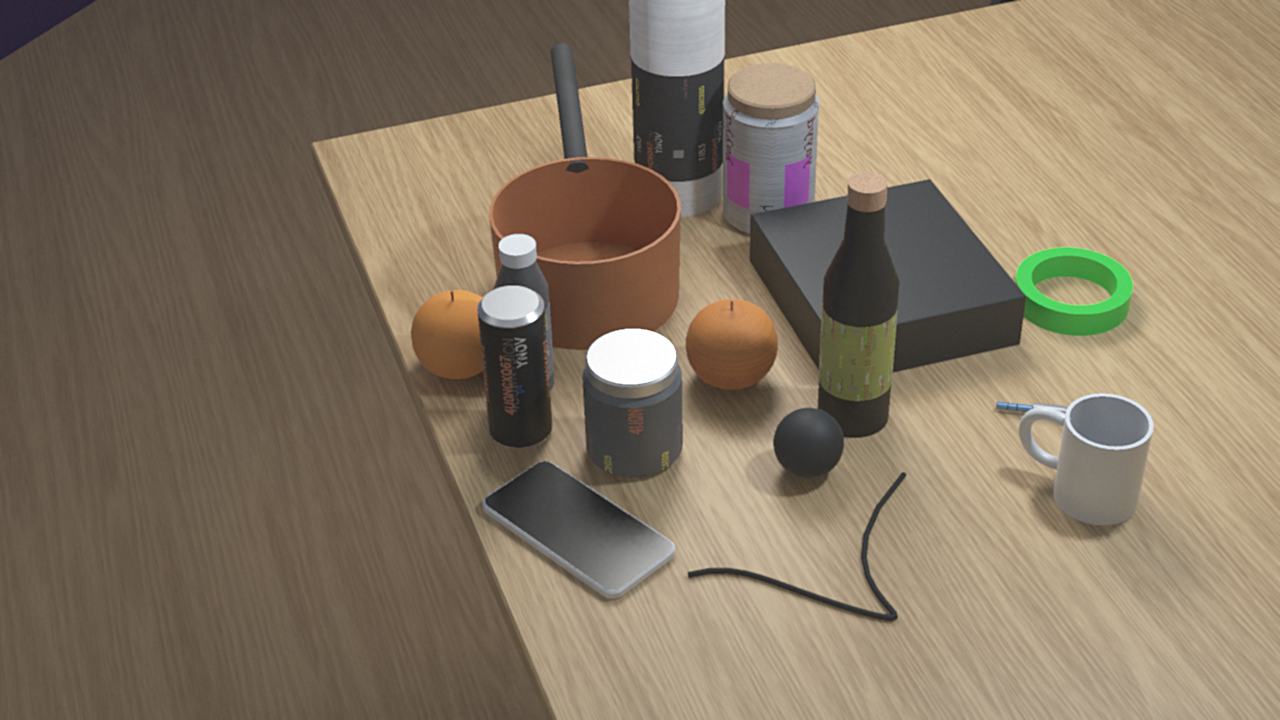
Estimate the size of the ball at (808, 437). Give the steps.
Actual span ≈ 5.5 cm
Edge pixels: (808, 408), (808, 478)
Apparent span = 478 - 408 = 70 px
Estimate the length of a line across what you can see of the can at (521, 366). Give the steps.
Actual span ≈ 5.2 cm
Edge pixels: (483, 369), (548, 365)
Apparent span = √((548 - 483)² + (369 - 365)²) = 65 px
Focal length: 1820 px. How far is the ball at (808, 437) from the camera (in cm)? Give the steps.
Depth = focal length · actual span / apparent span = 1820 · 5.5 / 70 = 143.0 cm
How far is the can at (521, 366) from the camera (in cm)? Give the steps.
Depth = focal length · actual span / apparent span = 1820 · 5.2 / 65 = 145.6 cm
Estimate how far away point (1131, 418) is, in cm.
141.8
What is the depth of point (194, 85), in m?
3.800
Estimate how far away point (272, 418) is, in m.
2.943
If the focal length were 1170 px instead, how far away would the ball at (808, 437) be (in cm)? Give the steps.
Depth = focal length · actual span / apparent span = 1170 · 5.5 / 70 = 91.9 cm
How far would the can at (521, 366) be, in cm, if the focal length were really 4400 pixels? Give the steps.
Depth = focal length · actual span / apparent span = 4400 · 5.2 / 65 = 352.0 cm
